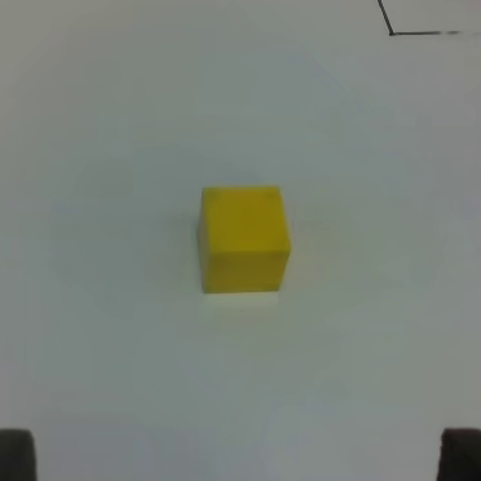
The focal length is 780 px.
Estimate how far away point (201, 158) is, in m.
0.452
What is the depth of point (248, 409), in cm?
36.7
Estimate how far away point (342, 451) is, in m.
0.359
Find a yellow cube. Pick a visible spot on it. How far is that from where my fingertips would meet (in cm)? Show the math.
Where the fingertips would meet: at (244, 455), depth ≈ 12.4 cm
Yellow cube: at (243, 226), depth ≈ 37.7 cm
Ahead = object depth − fingertip depth = 37.7 − 12.4 = 25.3 cm
Right of the fingertips ≈ 0.7 cm
Down from the fingertips ≈ -4.8 cm
Distance = √(ahead² + right² + down²) = √(25.3² + 0.7² + (-4.8)²) = 25.8 cm
